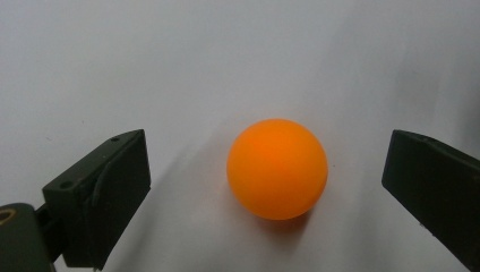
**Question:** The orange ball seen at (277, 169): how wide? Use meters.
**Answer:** 0.037 metres

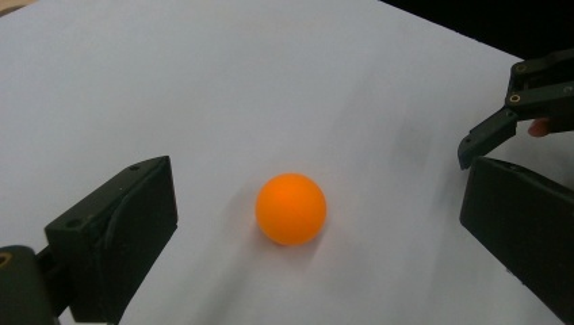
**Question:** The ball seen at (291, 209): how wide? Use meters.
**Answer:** 0.038 metres

